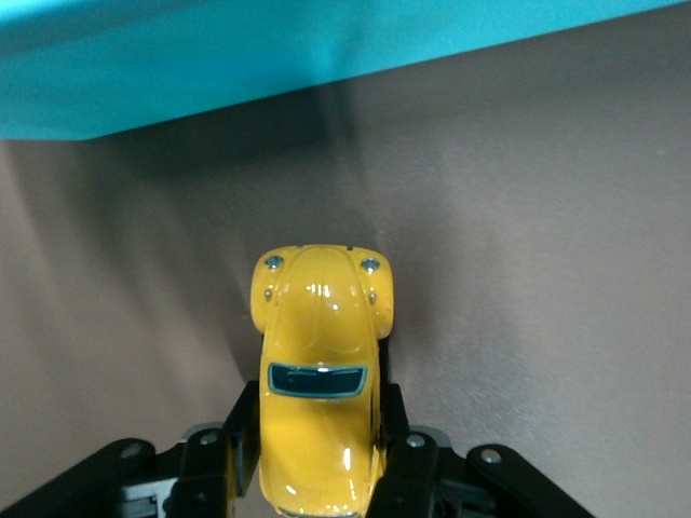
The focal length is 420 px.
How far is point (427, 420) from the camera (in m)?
0.163
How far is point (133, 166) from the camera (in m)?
0.155
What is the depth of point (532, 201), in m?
0.144
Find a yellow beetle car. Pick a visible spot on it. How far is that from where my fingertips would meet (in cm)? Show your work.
Where the fingertips would meet: pixel (322, 421), depth ~ 16.4 cm
Yellow beetle car: pixel (322, 297), depth ~ 13.0 cm
Forward = object depth - fingertip depth = 13.0 - 16.4 = -3.4 cm
Right of the fingertips ~ 0.2 cm
Down from the fingertips ~ -5.2 cm
Distance = sqrt(forward**2 + right**2 + down**2) = sqrt((-3.4)**2 + 0.2**2 + (-5.2)**2) = 6.2 cm
